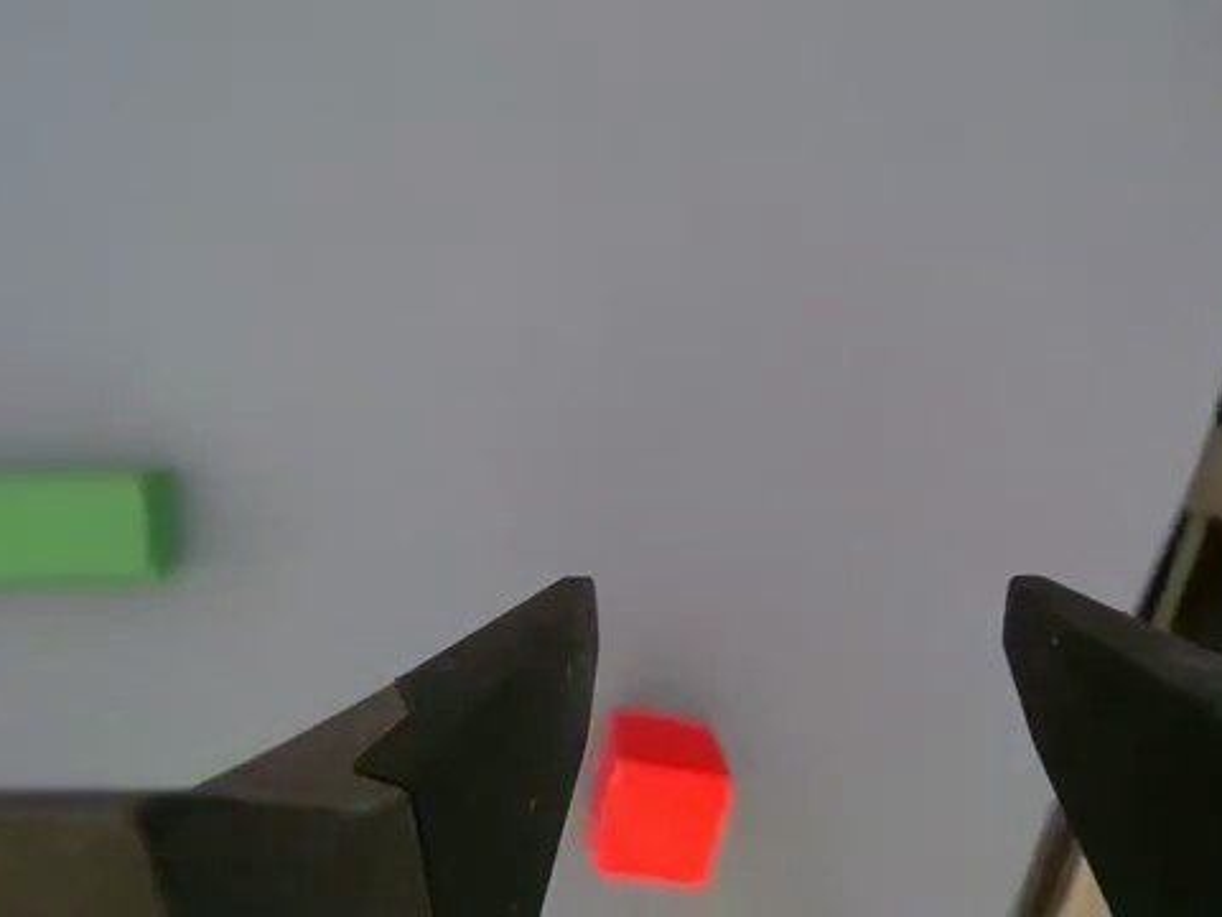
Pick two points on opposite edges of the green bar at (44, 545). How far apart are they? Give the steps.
True size ~ 2.5 cm
Endpoints: (43, 470), (45, 587)
Size in pixels = sqrt((45 - 43)**2 + (587 - 470)**2) = 117 px
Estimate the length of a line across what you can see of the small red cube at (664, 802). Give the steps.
True size ~ 3.3 cm
Endpoints: (596, 789), (728, 815)
Size in pixels = sqrt((728 - 596)**2 + (815 - 789)**2) = 135 px
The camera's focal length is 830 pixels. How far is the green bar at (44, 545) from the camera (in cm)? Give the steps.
Depth = focal length * true size / size in pixels = 830 * 2.5 / 117 = 17.7 cm
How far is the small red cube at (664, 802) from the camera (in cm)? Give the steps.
Depth = focal length * true size / size in pixels = 830 * 3.3 / 135 = 20.3 cm
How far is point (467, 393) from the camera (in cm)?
19.0
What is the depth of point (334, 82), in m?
0.175
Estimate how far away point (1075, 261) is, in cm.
21.4
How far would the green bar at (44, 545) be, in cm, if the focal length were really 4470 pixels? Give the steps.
Depth = focal length * true size / size in pixels = 4470 * 2.5 / 117 = 95.5 cm
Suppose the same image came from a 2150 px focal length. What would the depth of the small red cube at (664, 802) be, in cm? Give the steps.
Depth = focal length * true size / size in pixels = 2150 * 3.3 / 135 = 52.6 cm
